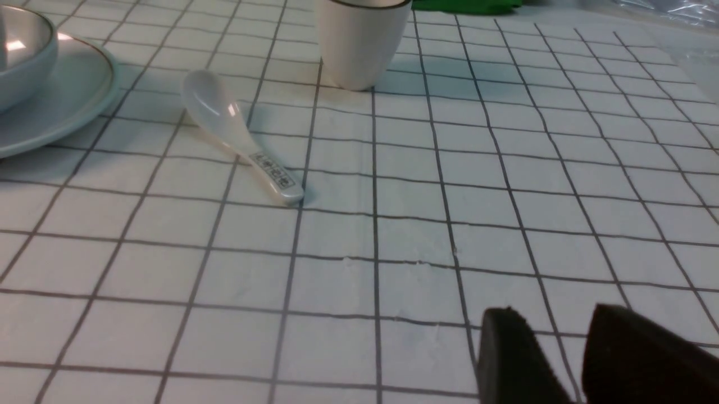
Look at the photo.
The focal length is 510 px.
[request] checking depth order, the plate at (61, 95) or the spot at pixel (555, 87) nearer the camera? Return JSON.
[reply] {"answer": "plate at (61, 95)"}
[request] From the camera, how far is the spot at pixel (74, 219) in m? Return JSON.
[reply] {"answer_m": 0.298}
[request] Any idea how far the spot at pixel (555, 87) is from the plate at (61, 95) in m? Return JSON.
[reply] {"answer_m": 0.426}
